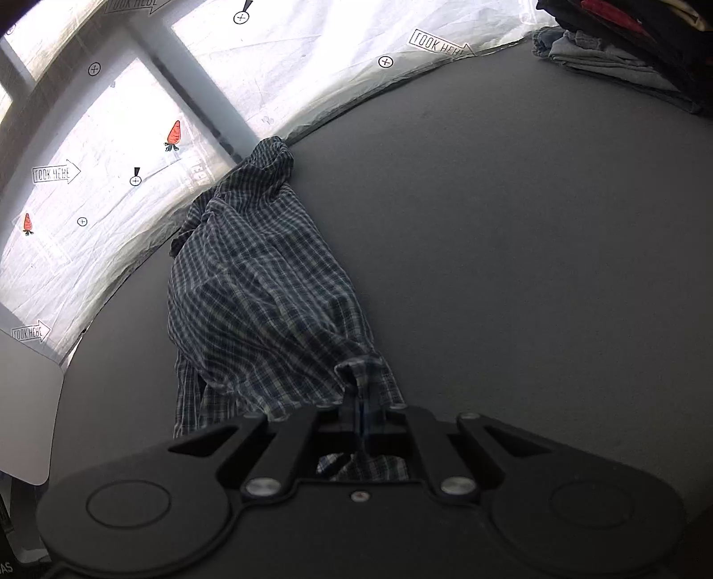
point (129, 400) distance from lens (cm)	37.1
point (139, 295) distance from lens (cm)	53.0
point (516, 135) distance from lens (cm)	29.7
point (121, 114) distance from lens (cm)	39.4
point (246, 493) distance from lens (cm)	5.2
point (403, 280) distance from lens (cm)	26.3
